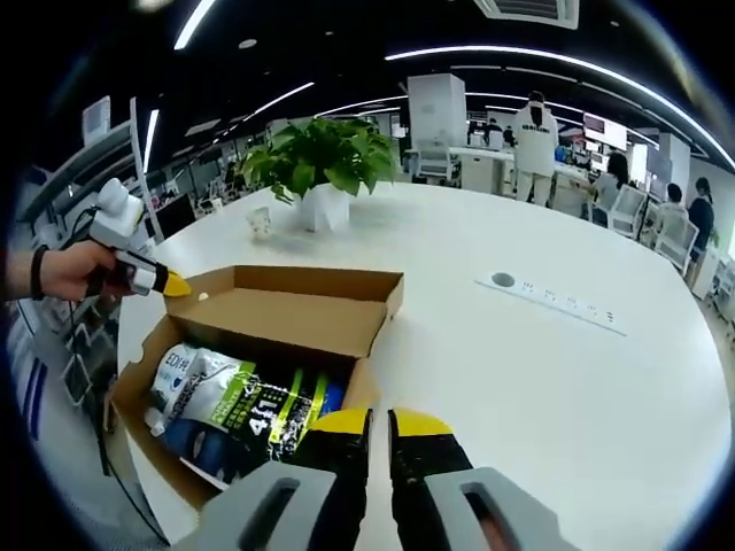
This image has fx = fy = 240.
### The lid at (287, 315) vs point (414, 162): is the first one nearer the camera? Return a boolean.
true

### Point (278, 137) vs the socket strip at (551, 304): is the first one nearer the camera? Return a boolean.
false

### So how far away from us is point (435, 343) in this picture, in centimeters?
28.4 cm

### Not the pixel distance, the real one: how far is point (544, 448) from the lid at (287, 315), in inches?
12.4 in

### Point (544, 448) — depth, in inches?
6.2 in

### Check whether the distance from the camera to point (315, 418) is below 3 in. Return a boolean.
false

